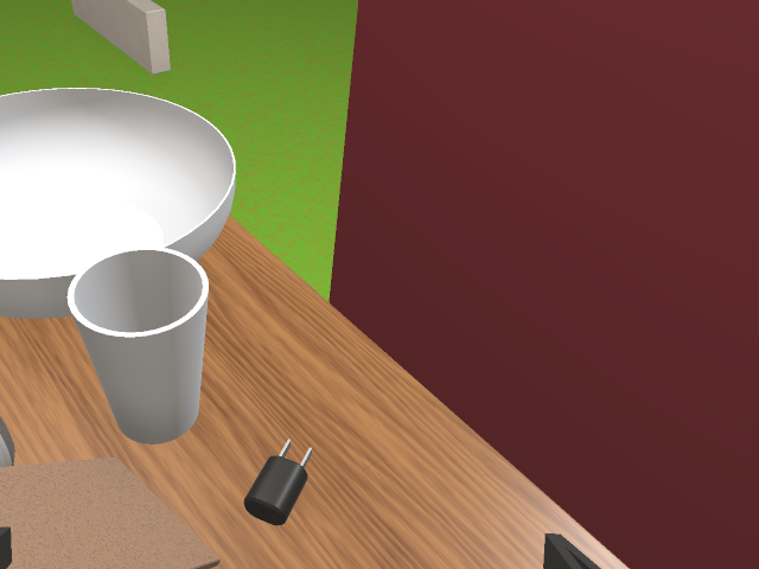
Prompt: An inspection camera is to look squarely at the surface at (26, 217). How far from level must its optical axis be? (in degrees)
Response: 89

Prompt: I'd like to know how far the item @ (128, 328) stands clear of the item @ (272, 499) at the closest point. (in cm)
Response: 5.1

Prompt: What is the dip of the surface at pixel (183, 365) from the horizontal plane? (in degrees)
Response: 84

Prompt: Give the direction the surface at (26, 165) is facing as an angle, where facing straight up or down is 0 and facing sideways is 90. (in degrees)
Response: 38

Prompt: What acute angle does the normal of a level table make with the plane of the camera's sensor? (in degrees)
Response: 40

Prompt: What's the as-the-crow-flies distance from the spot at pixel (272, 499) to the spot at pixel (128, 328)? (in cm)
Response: 12.4

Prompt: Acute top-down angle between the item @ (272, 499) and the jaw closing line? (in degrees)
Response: 68

